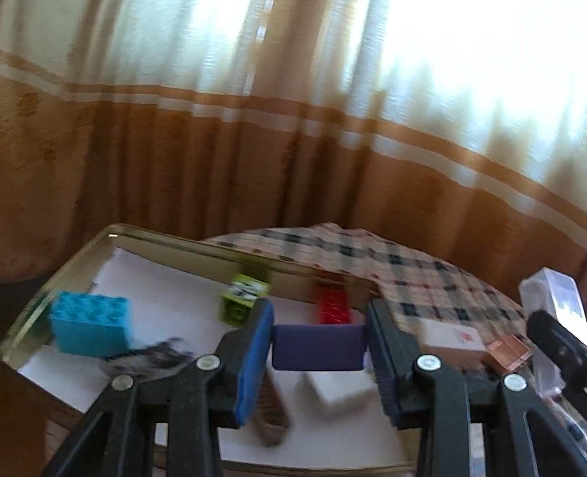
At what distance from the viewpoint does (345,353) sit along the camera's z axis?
0.102 metres

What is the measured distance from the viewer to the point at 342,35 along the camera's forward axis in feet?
1.600

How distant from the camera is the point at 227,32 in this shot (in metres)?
0.589

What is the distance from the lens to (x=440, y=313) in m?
0.341

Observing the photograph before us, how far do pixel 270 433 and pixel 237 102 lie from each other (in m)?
0.651

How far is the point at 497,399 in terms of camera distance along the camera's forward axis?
57mm

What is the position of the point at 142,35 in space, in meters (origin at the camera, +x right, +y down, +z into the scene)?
(-0.525, -0.666, 0.718)

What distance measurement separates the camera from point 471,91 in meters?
0.410

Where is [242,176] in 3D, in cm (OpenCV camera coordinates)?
(-12.1, -14.3, 67.2)

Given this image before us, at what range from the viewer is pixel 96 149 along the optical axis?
90.0 centimetres

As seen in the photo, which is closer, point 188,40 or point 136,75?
point 188,40

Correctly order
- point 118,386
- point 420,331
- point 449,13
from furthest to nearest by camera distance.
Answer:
1. point 449,13
2. point 420,331
3. point 118,386

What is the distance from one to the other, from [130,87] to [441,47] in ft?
3.080

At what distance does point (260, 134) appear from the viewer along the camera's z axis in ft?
1.960

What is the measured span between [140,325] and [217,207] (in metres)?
0.547

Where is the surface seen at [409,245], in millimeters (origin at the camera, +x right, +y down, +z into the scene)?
(238, 16, 577)

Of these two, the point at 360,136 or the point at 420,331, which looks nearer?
the point at 420,331

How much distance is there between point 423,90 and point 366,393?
0.516 metres

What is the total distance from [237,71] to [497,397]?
70.2 centimetres

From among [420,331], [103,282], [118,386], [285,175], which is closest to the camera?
[118,386]

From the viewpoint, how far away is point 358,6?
1.474 ft

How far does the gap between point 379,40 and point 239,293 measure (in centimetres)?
51.4

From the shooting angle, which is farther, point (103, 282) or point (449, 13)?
point (449, 13)
